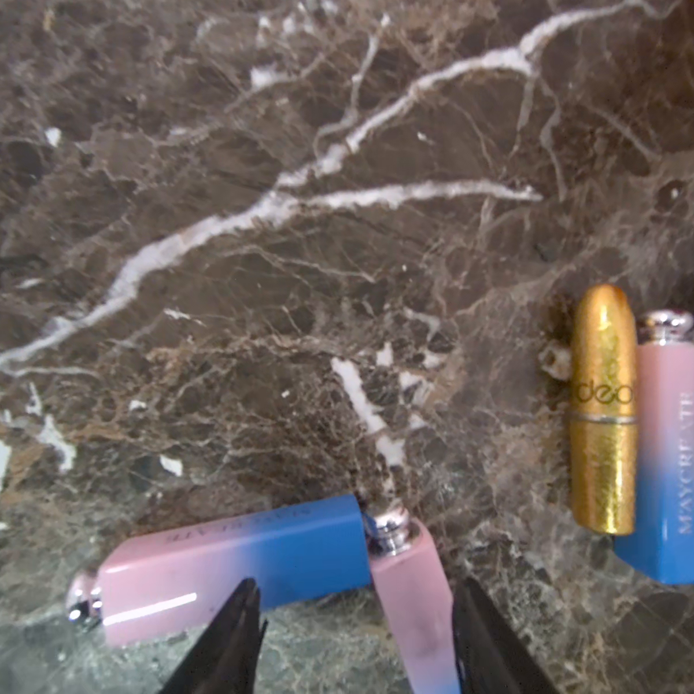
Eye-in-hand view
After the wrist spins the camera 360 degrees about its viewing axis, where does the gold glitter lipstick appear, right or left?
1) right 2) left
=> 1)
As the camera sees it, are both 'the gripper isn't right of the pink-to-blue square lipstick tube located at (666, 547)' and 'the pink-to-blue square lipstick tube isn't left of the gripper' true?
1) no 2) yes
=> 2)
